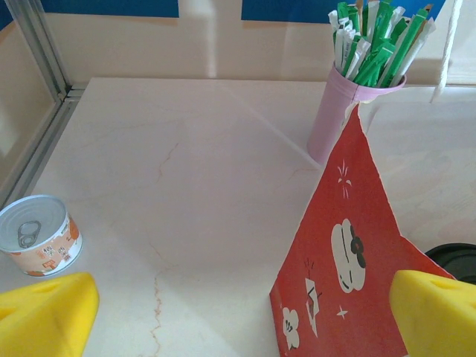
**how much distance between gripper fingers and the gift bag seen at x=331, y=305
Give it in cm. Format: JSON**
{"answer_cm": 10.3}

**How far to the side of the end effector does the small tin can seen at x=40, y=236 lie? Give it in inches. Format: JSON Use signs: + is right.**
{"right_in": -8.5}

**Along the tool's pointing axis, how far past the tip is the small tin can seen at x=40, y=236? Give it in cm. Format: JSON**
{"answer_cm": 18.2}

